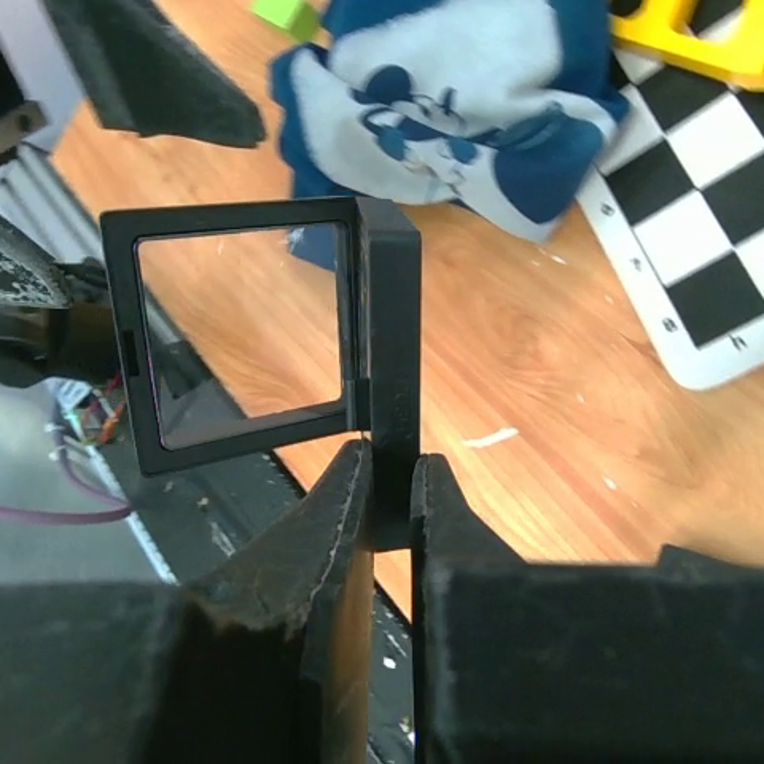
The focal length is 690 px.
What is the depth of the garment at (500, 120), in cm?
38.9
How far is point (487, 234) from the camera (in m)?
0.406
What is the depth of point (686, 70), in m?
0.357
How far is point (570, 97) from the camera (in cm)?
33.9
